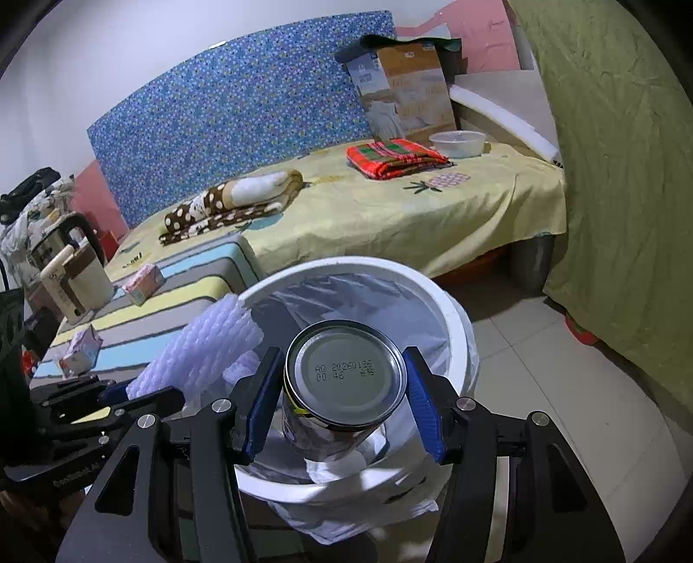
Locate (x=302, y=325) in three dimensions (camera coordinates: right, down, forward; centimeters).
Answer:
(-4.6, 4.7, 31.8)

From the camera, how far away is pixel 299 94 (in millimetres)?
1124

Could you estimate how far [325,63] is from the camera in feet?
3.39

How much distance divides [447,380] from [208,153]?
1555mm

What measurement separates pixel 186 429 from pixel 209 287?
29.8 centimetres

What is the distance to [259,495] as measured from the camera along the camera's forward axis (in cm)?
11.4

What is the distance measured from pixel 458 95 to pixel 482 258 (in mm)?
745

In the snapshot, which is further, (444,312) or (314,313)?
(314,313)

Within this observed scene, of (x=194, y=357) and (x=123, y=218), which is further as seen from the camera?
(x=123, y=218)

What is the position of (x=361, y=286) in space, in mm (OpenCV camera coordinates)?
(23, 1, 290)

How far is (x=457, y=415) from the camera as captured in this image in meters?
0.07

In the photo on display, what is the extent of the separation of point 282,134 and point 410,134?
2.260 ft

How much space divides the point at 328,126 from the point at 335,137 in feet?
0.26

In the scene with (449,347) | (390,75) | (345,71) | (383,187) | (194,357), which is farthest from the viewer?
(345,71)

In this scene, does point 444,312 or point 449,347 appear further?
point 444,312

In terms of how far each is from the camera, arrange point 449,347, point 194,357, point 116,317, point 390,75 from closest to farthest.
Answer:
point 194,357
point 449,347
point 116,317
point 390,75

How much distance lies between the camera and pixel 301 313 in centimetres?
31.3

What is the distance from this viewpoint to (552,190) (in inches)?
19.83

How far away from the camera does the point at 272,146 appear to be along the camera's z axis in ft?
4.15

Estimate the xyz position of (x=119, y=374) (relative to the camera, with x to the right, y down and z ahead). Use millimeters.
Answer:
(-271, 109, 227)

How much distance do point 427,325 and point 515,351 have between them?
633mm

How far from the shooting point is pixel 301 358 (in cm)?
10.7

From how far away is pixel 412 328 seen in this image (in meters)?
0.24
